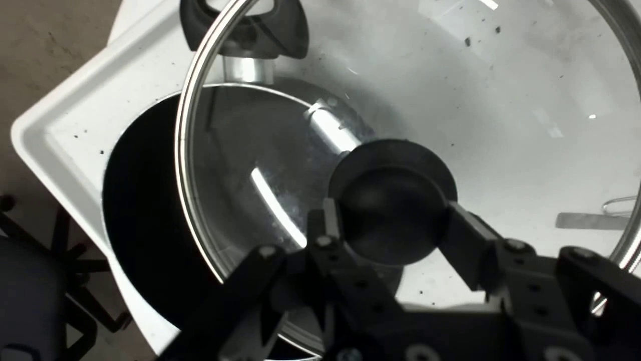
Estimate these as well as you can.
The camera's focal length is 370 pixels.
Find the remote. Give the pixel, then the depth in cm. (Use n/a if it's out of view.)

n/a

